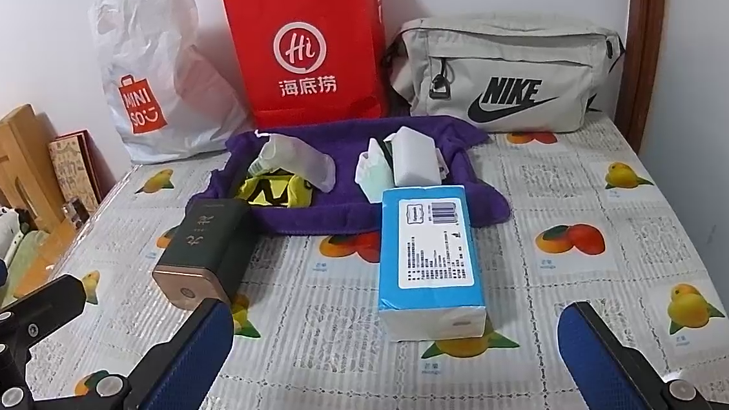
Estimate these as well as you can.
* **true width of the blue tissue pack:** 9 centimetres
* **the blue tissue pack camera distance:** 33 centimetres
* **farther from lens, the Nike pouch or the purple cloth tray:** the Nike pouch
